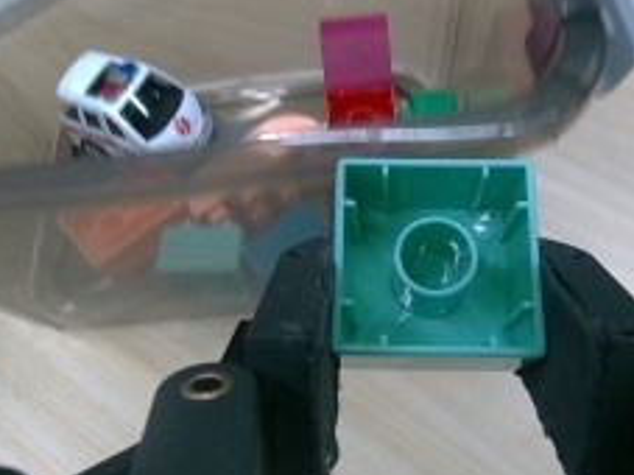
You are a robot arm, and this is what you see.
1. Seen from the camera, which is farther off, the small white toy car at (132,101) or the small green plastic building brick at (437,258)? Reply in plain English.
Of the small white toy car at (132,101) and the small green plastic building brick at (437,258), the one with the larger depth is the small white toy car.
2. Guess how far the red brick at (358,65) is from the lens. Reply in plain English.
The distance from the camera to the red brick at (358,65) is 11.1 inches.
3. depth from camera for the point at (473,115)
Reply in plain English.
Seen from the camera, the point at (473,115) lies at a depth of 5.4 inches.
